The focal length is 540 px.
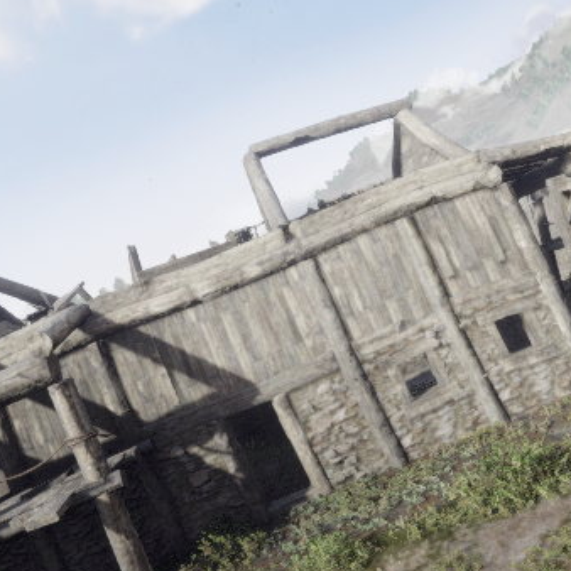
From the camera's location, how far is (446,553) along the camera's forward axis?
740 centimetres

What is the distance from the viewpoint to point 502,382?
11.6 meters

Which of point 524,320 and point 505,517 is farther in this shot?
point 524,320

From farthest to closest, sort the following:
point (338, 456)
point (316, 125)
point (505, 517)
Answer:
point (316, 125), point (338, 456), point (505, 517)

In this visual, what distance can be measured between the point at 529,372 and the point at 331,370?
4.54 m

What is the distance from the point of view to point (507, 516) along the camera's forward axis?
7.68 meters

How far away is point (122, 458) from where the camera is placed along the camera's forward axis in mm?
10584

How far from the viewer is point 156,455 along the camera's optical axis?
11.7m

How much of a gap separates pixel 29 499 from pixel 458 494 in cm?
782

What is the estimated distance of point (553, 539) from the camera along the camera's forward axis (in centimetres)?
672

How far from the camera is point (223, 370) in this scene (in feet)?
38.8

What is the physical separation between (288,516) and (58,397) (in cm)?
514

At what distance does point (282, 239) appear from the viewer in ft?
39.5

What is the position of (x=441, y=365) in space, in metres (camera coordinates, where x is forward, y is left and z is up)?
(11.60, -3.52, -1.81)

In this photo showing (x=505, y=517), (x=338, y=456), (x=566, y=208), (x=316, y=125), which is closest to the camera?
(x=505, y=517)

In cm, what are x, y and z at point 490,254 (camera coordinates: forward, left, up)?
(1183, -468, 69)

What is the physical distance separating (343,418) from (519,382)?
4.09m

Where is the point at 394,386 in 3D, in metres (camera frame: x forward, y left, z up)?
(11.60, -2.45, -2.25)

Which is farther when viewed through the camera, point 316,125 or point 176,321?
point 316,125

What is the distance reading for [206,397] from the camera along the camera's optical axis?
1176cm

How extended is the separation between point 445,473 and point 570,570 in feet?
13.7

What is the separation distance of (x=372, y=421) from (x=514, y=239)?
5230 mm
